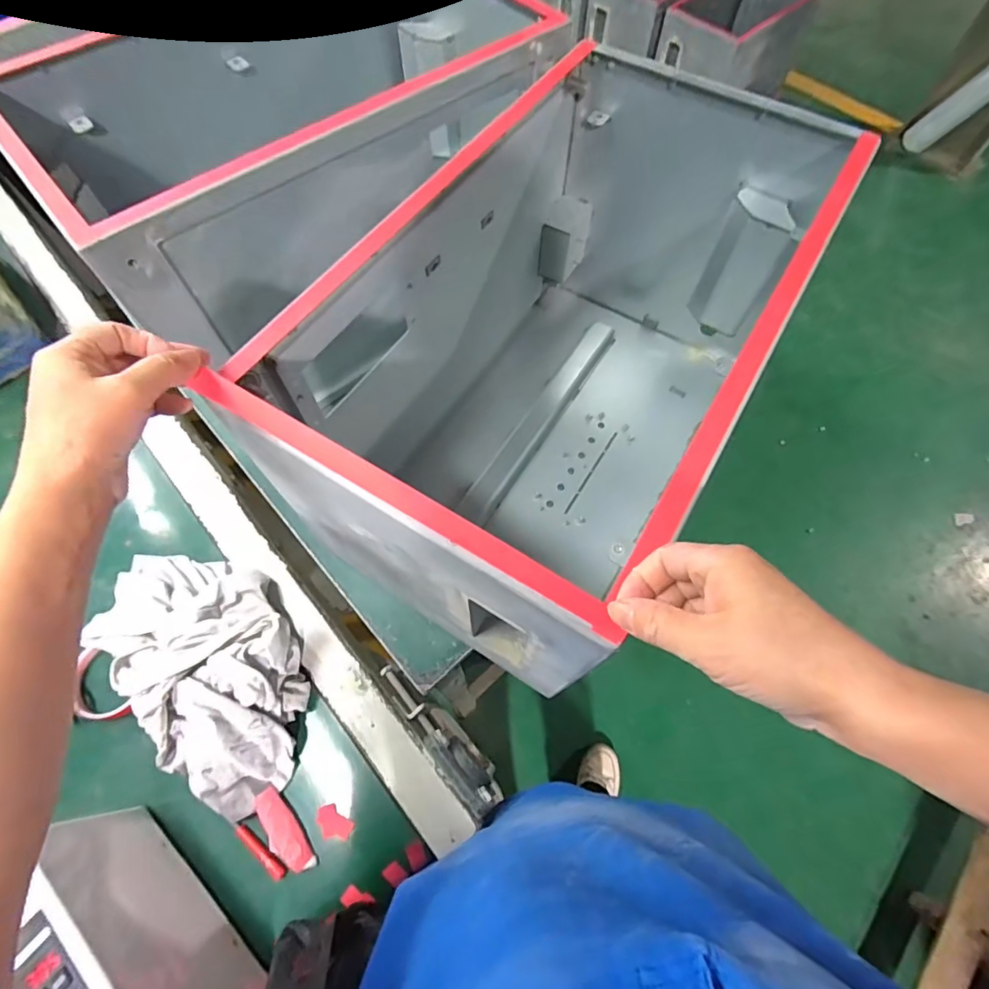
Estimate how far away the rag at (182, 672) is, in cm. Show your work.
Endpoints: (138, 554), (285, 787)
Physical size: about 27.9 cm
Apparent size = sqrt((285 - 138)^2 + (787 - 554)^2) = 275 px
Focal length: about 510 px
Depth = focal length * physical size / apparent size = 510 * 27.9 / 275 = 51.7 cm
